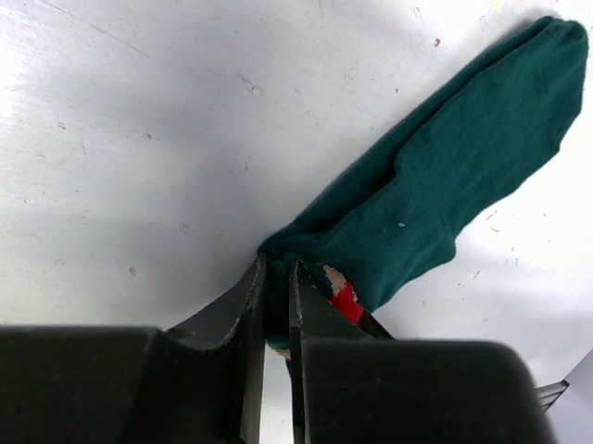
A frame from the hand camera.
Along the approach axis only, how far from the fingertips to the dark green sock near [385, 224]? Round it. Roughly 0.02 metres.
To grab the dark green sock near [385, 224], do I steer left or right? I'd say right.
